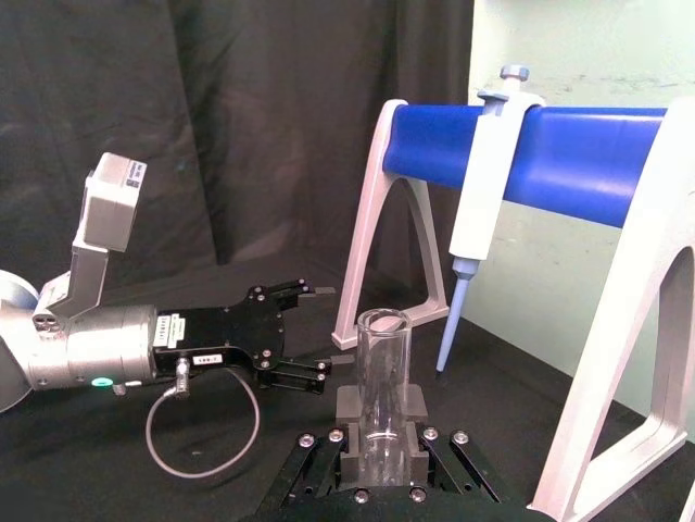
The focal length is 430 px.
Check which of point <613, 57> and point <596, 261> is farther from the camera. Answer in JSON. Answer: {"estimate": "point <596, 261>"}
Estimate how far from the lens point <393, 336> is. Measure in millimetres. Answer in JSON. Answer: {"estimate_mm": 136}
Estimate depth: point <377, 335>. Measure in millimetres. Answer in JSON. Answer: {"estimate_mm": 136}
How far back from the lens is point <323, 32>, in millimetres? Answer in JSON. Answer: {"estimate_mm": 701}
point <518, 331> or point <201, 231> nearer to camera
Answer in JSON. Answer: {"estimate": "point <201, 231>"}
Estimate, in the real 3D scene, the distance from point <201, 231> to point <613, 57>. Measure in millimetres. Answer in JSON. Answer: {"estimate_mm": 682}
